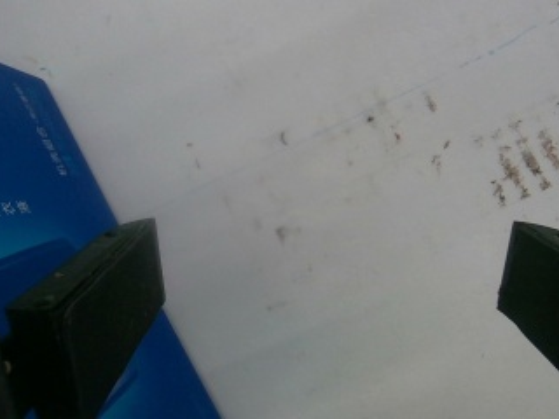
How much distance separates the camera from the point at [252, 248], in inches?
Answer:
8.3
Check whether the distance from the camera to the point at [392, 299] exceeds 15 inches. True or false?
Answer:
False.
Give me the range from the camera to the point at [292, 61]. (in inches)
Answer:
7.8
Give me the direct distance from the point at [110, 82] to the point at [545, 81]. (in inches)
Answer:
9.0
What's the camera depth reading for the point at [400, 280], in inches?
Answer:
8.1
